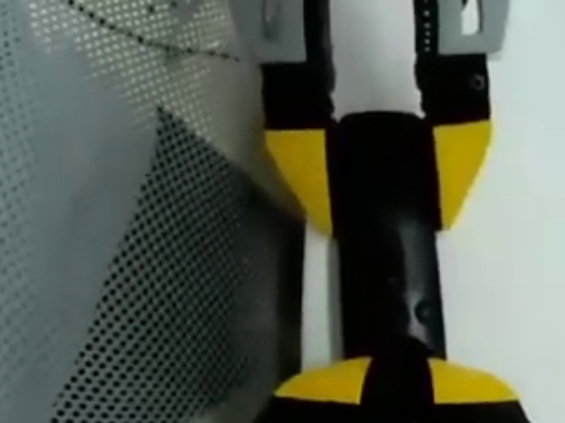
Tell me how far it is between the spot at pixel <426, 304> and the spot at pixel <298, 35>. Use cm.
9.8

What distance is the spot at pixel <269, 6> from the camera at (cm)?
11.0

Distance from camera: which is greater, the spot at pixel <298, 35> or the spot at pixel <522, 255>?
spot at pixel <522, 255>

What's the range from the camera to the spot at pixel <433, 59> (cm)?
10.2

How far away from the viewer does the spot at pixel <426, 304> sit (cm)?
12.3

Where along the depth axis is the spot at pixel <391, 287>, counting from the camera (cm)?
12.6

